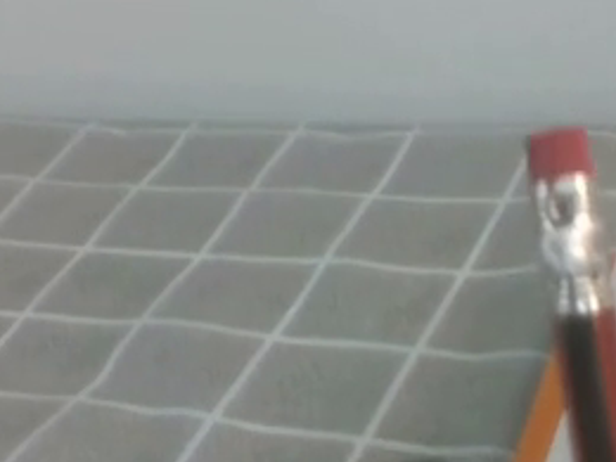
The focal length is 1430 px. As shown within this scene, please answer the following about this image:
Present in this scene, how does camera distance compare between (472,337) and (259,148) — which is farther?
(259,148)

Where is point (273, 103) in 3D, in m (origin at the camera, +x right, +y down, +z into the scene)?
(-0.013, -0.050, 0.564)

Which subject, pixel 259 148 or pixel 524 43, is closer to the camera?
pixel 524 43

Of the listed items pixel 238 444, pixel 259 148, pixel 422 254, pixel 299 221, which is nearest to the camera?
pixel 238 444

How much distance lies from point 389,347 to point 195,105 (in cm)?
19.5

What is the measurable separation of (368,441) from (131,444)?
7.1cm

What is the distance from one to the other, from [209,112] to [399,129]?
0.290 ft

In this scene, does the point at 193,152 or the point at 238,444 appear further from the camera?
the point at 193,152

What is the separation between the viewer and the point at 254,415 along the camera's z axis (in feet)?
1.337

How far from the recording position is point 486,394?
1.286 ft

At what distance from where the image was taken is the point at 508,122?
521mm

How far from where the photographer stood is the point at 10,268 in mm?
512

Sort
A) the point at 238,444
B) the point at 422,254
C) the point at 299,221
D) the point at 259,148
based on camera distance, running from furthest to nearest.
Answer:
the point at 259,148, the point at 299,221, the point at 422,254, the point at 238,444

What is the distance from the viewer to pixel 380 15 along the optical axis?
1.709 ft

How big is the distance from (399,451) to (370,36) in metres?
0.196

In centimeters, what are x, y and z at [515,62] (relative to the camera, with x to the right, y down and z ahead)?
(7.3, -5.9, 50.9)

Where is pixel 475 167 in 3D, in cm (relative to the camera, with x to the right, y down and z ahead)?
(5.8, -2.2, 49.7)

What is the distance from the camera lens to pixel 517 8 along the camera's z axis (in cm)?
49.7

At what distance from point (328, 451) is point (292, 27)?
205 millimetres

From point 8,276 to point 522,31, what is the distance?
19.9cm

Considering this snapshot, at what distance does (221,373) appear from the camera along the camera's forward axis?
1.405 feet

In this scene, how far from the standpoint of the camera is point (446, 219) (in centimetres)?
47.3

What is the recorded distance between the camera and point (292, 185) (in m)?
0.515
